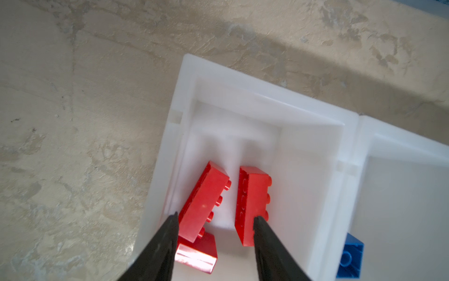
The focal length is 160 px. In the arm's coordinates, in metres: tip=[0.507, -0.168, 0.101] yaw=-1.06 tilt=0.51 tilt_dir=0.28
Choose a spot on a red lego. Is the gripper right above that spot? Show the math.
Red lego: pixel (195, 214)
Spot straight below the gripper: (209, 199)
Error right in the picture ≈ -0.012 m
Error up in the picture ≈ -0.012 m
Picture right, in the arm's axes = (cos(yaw), sin(yaw)) = (cos(-1.06), sin(-1.06)) = (0.489, -0.872)
Picture up, in the arm's axes = (-sin(yaw), cos(yaw)) = (0.872, 0.489)
Move = error right * picture right + error up * picture up = -0.012 * (0.489, -0.872) + (-0.012) * (0.872, 0.489) = (-0.016, 0.005) m
New position = tip + move = (0.507, -0.168) + (-0.016, 0.005) = (0.491, -0.163) m
Distance to move = sqrt((-0.016)^2 + 0.005^2) = 0.017 m
Lined up (within 0.02 m)? 0.017 < 0.02, so yes
